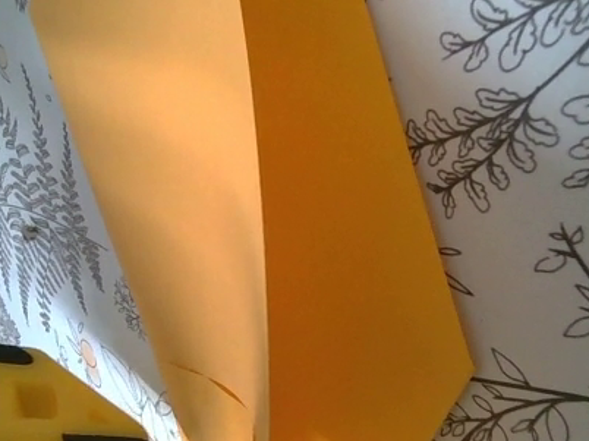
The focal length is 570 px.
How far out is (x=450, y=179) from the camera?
0.078 metres

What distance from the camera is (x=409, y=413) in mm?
87

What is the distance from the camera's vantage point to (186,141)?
0.109m

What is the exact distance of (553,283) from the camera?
0.071 meters

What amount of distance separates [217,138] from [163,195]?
2.6cm

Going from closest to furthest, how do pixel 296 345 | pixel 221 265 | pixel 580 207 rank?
pixel 580 207
pixel 296 345
pixel 221 265

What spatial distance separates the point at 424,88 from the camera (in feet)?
0.255

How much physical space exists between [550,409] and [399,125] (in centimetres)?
4.2

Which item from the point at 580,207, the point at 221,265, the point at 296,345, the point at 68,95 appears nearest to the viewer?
the point at 580,207

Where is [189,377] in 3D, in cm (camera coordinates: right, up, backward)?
(-2.5, -3.8, -13.4)

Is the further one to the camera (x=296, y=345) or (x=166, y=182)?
(x=166, y=182)

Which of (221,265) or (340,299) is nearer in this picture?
(340,299)

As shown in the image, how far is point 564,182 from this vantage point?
6.8cm

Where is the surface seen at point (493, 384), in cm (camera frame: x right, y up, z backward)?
(2.8, -2.3, -8.0)

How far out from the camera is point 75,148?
0.514ft

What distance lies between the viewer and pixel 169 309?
13.3cm

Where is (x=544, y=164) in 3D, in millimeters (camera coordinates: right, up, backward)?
(29, 6, -69)

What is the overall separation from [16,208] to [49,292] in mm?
33

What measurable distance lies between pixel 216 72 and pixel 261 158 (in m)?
0.022

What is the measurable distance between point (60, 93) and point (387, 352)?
0.370 feet

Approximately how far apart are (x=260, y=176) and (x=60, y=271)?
129 mm

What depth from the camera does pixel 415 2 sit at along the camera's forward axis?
7.6 centimetres

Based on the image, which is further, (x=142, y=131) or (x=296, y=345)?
(x=142, y=131)
